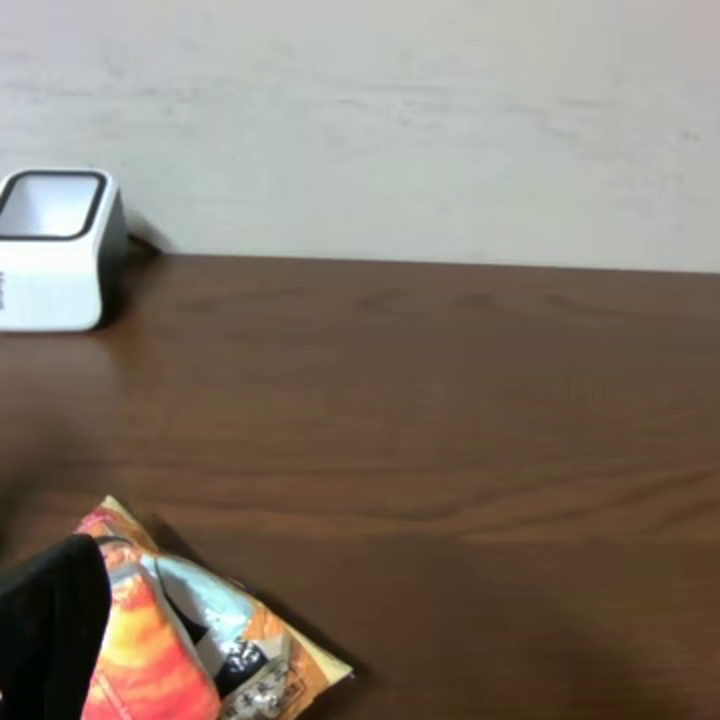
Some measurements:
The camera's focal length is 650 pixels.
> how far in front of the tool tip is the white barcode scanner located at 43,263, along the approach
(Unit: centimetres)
35.5 centimetres.
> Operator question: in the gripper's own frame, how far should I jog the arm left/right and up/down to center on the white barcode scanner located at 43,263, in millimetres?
263 millimetres left, 54 millimetres down.
